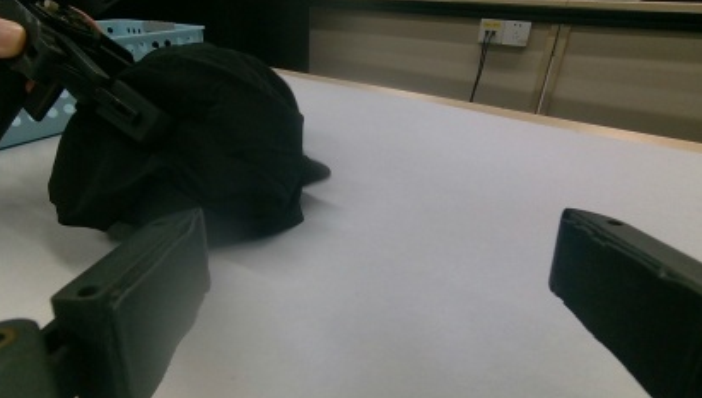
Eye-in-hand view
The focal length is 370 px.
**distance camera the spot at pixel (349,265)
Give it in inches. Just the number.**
8.2

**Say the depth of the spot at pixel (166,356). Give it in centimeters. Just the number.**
7.3

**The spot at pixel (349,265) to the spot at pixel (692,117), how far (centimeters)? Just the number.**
146.7

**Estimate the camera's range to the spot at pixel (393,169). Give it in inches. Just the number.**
12.2

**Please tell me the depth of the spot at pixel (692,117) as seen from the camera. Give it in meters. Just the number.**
1.169

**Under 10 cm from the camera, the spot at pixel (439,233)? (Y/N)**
N

